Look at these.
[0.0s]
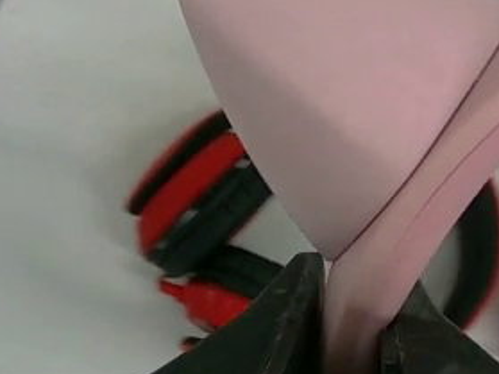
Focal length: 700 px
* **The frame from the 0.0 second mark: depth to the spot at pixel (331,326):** 106 mm.
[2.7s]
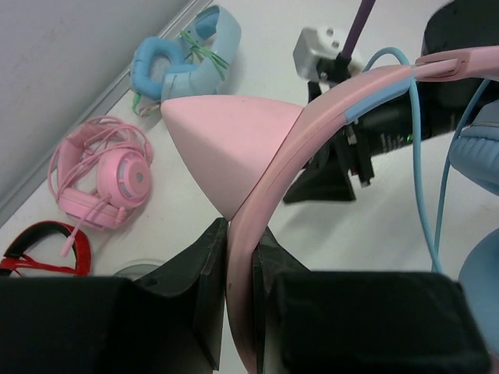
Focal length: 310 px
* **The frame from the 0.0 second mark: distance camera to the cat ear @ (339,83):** 107 mm.
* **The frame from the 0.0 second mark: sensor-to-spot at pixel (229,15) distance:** 118 mm.
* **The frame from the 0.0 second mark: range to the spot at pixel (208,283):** 339 mm.
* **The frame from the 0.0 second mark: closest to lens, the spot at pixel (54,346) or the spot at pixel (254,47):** The spot at pixel (254,47).
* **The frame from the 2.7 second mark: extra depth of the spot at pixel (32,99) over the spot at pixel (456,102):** 320 mm.
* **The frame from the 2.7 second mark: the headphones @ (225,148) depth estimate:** 119 mm.
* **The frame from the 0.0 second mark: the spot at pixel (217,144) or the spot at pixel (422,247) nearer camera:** The spot at pixel (422,247).
